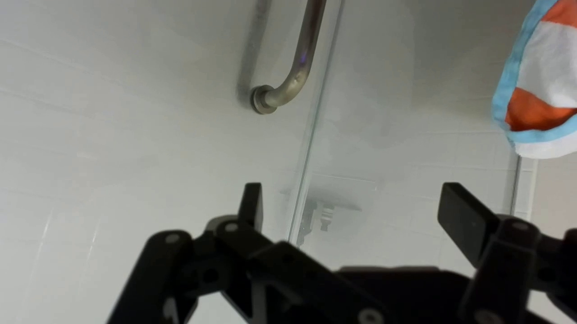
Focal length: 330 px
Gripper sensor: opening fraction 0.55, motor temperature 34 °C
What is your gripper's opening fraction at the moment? It is 0.55.
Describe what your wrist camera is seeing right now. I'm looking at pale, glossy panels that look like cabinet doors, with a narrow gap running between them and a curved metal handle near the top. Part of a colourful piece of fabric shows at the upper right. The dark fingers of my gripper reach in from the bottom of the view.
Report the depth value at the towel at <545, 81>. Use inches. Just the number. 16.2
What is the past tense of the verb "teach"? Taught.
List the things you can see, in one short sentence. I can see pale cabinet-like panels, a metal handle, a patterned cloth and my dark gripper fingers.
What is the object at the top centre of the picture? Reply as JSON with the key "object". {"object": "curved metal handle"}
